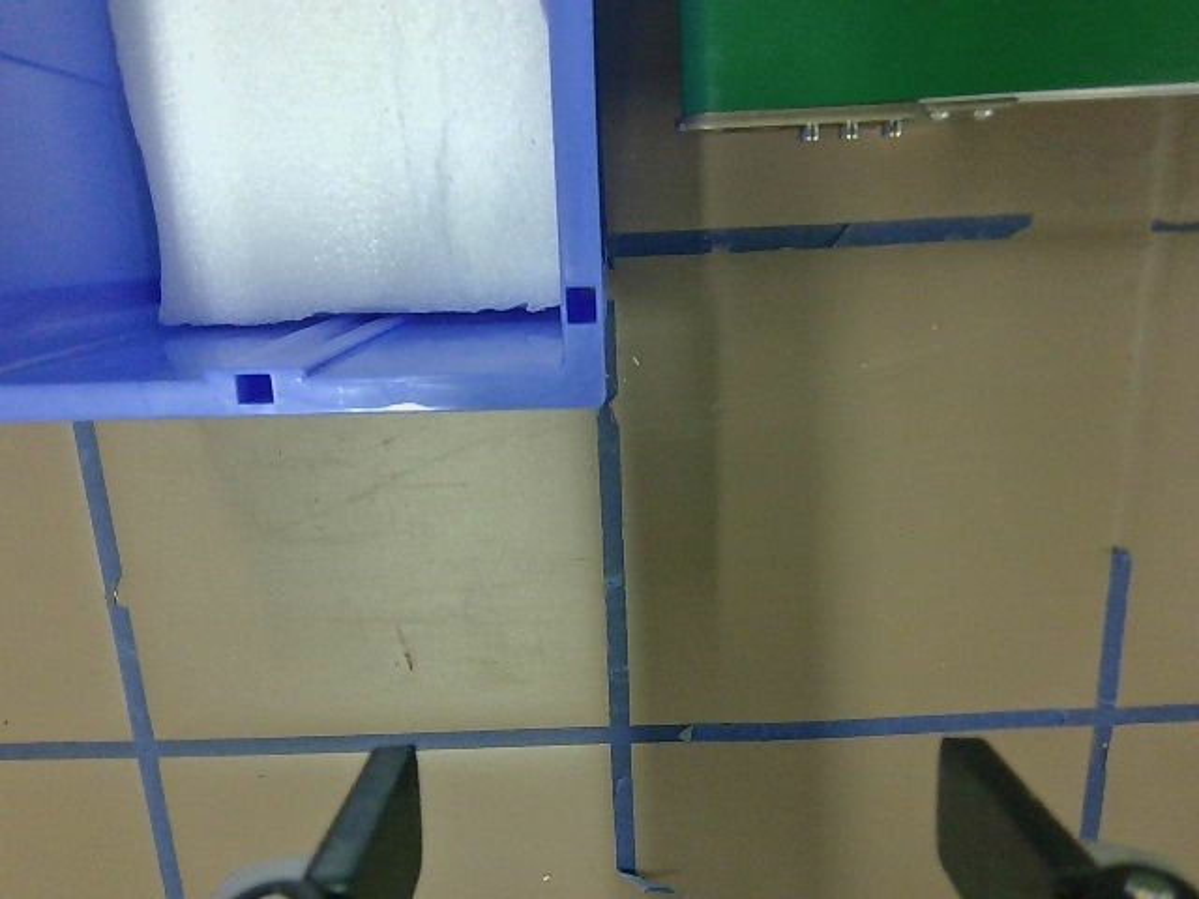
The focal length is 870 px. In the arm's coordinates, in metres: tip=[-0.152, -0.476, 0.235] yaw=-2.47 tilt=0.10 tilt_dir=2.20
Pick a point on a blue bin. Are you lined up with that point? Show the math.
Blue bin: at (85, 345)
Going straight down, the gripper lands at: (636, 464)
Offset right in the image ≈ -0.197 m
Offset up in the image ≈ 0.067 m
Image right, in the arm's axes = (cos(yaw), sin(yaw)) = (cos(-2.47), sin(-2.47)) = (-0.783, -0.622)
Image up, in the arm's axes = (-sin(yaw), cos(yaw)) = (0.622, -0.783)
Move = offset right * image right + offset up * image up = -0.197 * (-0.783, -0.622) + 0.067 * (0.622, -0.783) = (0.196, 0.070) m
New position = tip + move = (-0.152, -0.476) + (0.196, 0.070) = (0.044, -0.406) m
Length of the move = sqrt(0.196^2 + 0.070^2) = 0.208 m
Lined up (within 0.02 m)? 0.208 >= 0.02, so no
